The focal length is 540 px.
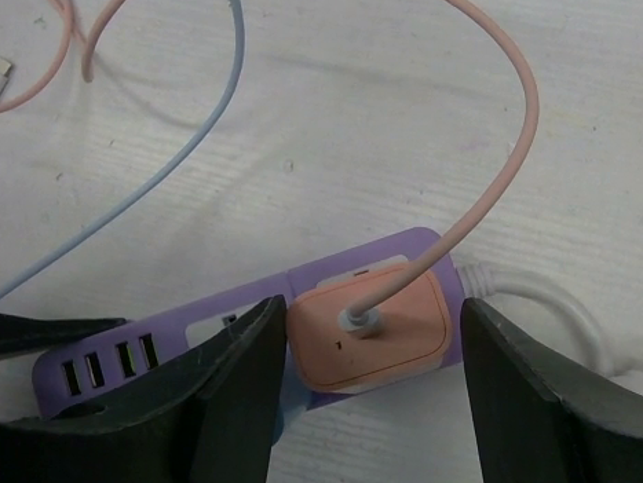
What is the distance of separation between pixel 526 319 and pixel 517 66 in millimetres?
101

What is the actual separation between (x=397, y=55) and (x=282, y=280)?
104mm

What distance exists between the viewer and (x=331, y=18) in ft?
0.74

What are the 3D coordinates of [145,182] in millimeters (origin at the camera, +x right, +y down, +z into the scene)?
(-73, -25, 236)

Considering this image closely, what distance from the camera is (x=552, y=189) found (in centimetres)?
20.4

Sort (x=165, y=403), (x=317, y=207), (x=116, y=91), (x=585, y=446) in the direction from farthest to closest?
(x=116, y=91), (x=317, y=207), (x=165, y=403), (x=585, y=446)

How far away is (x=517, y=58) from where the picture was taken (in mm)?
210

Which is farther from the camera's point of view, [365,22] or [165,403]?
[365,22]

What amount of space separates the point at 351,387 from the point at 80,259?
0.483 ft

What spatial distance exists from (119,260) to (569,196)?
0.19 metres

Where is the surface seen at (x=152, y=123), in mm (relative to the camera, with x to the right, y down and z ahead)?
(-71, -50, 238)

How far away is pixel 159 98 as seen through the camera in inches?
9.38

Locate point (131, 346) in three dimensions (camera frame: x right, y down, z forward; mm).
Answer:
(-67, 37, 198)

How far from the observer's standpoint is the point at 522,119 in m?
0.21

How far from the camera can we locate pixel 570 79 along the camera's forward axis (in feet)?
0.67

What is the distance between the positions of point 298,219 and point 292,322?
0.08 meters

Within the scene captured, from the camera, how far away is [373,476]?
0.686ft

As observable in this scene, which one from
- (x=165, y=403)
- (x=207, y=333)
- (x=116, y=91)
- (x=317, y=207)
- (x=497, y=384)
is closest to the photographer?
(x=165, y=403)

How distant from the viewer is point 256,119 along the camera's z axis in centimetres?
22.9

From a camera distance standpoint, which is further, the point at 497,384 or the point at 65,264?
the point at 65,264

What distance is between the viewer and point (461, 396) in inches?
8.06

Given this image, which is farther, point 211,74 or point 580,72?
point 211,74

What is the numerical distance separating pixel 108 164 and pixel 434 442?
17.7 centimetres
